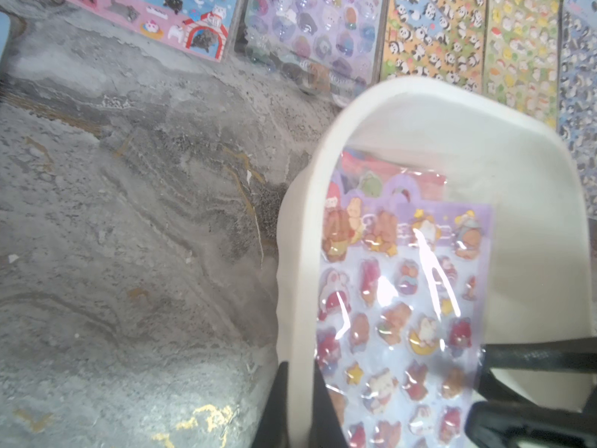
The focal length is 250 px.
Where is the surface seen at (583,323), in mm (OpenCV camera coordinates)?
(136, 44, 118)

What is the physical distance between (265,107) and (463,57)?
172 mm

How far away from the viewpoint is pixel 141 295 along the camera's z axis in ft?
0.406

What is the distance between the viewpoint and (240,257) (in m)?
0.139

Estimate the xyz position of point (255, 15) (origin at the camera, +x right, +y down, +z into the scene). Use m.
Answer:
(-0.025, -0.116, 0.152)

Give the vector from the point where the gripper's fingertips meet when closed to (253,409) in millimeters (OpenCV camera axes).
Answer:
(-25, 43, 41)

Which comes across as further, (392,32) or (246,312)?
(392,32)

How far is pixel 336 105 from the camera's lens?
16.4 centimetres

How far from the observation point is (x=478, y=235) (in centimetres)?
14.5

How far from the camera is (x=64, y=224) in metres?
0.116

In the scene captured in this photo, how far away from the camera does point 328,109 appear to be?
16.3 cm

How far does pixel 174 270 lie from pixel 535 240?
0.190 meters

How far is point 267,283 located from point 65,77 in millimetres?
136

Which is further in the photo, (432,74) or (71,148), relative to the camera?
(432,74)

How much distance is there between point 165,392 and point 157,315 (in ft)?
0.117

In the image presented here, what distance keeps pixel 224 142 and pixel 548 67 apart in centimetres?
30.6

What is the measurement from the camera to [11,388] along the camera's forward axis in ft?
0.347

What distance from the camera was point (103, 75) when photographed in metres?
0.126

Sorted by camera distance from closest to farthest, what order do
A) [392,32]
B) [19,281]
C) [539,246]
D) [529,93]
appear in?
[19,281] < [539,246] < [392,32] < [529,93]

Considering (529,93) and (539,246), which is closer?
(539,246)

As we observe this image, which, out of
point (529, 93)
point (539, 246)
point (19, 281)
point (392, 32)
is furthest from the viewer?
point (529, 93)

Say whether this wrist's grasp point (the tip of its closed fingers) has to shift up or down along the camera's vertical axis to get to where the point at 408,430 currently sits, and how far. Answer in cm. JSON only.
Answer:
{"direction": "down", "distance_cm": 4.8}

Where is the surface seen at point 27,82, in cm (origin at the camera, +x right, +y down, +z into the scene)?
(-12.4, -6.1, 11.6)

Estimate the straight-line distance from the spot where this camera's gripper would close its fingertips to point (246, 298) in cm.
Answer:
5.5

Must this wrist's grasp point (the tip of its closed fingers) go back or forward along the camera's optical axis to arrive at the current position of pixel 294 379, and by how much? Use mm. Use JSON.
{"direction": "back", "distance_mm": 25}

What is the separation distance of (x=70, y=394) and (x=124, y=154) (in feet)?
0.351

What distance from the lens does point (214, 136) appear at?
5.51 inches
